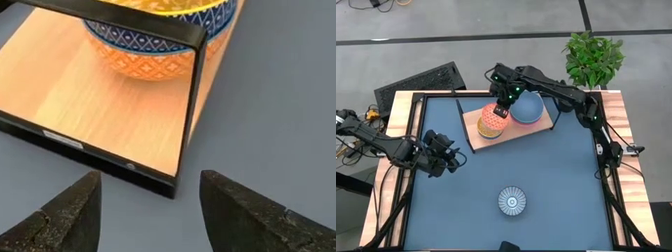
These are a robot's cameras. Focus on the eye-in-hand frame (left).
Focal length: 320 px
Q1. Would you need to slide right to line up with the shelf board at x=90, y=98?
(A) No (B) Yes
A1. A

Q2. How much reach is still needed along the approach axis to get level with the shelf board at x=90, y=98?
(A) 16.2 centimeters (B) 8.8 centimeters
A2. A

